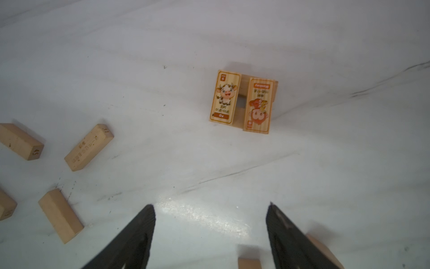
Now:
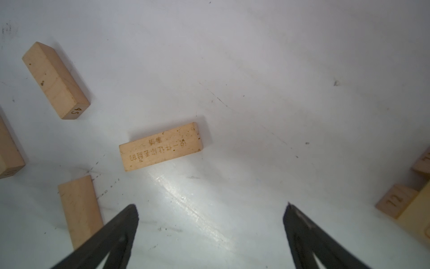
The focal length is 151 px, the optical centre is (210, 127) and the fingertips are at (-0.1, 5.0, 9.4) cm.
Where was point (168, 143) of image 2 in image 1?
[89, 142]
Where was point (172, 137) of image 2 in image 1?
[90, 138]
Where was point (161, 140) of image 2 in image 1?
[85, 142]
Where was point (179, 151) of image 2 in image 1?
[97, 143]
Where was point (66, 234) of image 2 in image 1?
[56, 236]
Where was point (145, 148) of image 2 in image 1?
[78, 151]
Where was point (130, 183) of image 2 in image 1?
[82, 179]
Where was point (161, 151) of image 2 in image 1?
[87, 148]
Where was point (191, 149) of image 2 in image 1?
[103, 139]
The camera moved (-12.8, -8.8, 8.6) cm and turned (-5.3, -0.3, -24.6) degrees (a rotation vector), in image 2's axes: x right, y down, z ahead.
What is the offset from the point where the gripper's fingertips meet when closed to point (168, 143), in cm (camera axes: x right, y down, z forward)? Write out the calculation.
Match in image 1: (89, 142)
Lens distortion: small
With the camera's turn undone = (89, 142) rotated by (5.3, 0.3, 24.6) degrees = (97, 77)
Parallax in x = 97 - 168 = -71 px
Pixels from centre = 97 - 210 = -113 px
Depth = (focal length × move right - pixels from centre × move ahead) / parallax = (151 × (-12.8) - (-113) × 8.6) / (-71) = (-1932.8 - (-971.8)) / (-71) = -961 / (-71) = 13.5 cm
Right of the camera = (x - centre x) × depth / focal length = (168 - 210) × 13.5 / 151 = -3.8 cm
Down from the camera = (y - centre y) × depth / focal length = (143 - 127) × 13.5 / 151 = 1.4 cm
Offset = (right, down, depth) - fingertips = (-3.8, 1.4, 13.5) - (-0.1, 5.0, 9.4) = (-3.7, -3.6, 4.1) cm
Would the fingertips close on that exact spot? no
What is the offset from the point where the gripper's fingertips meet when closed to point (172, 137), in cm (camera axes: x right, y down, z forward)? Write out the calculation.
Match in image 1: (90, 138)
Lens distortion: small
With the camera's turn undone = (90, 138) rotated by (5.3, 0.3, 24.6) degrees = (99, 73)
Parallax in x = 99 - 172 = -73 px
Pixels from centre = 99 - 210 = -111 px
Depth = (focal length × move right - pixels from centre × move ahead) / parallax = (151 × (-12.8) - (-111) × 8.6) / (-73) = (-1932.8 - (-954.6)) / (-73) = -978.2 / (-73) = 13.4 cm
Right of the camera = (x - centre x) × depth / focal length = (172 - 210) × 13.4 / 151 = -3.4 cm
Down from the camera = (y - centre y) × depth / focal length = (137 - 127) × 13.4 / 151 = 0.9 cm
Offset = (right, down, depth) - fingertips = (-3.4, 0.9, 13.4) - (-0.1, 5.0, 9.4) = (-3.3, -4.1, 4.0) cm
Would the fingertips close on that exact spot? no
